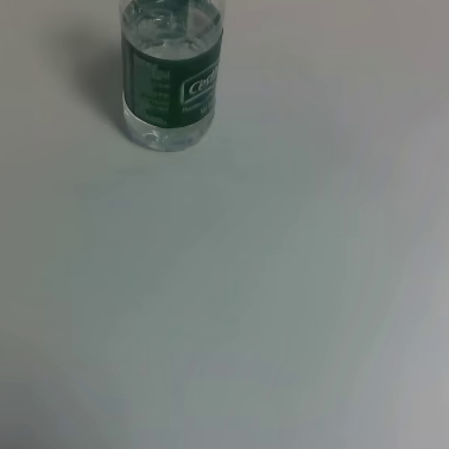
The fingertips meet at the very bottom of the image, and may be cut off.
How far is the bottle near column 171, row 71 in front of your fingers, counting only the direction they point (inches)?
12.3
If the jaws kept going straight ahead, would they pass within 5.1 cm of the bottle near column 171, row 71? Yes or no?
yes
